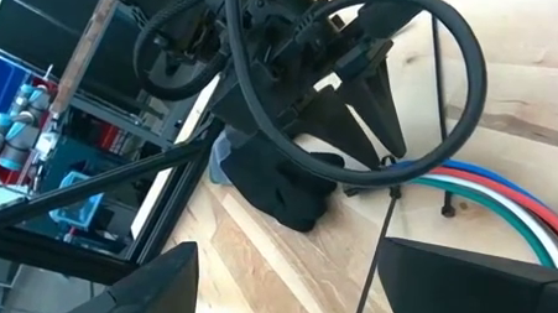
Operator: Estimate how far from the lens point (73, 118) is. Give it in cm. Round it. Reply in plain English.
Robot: Looking through the camera, point (73, 118) is about 241 cm away.
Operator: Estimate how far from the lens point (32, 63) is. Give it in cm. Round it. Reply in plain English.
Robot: Looking through the camera, point (32, 63) is about 295 cm away.
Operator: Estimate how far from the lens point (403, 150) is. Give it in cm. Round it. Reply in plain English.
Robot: Looking through the camera, point (403, 150) is about 29 cm away.
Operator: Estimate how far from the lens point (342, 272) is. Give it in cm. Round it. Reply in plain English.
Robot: Looking through the camera, point (342, 272) is about 30 cm away.
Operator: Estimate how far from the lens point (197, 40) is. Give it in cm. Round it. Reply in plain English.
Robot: Looking through the camera, point (197, 40) is about 30 cm away.
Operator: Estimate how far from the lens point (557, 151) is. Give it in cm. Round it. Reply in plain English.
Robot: Looking through the camera, point (557, 151) is about 22 cm away.
